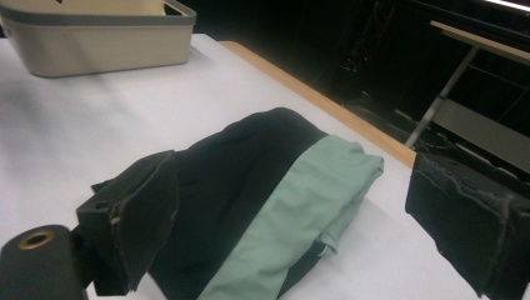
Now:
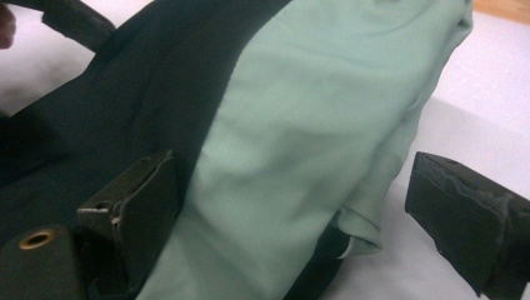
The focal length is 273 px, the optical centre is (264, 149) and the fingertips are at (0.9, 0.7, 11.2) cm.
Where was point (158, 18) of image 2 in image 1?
[261, 133]
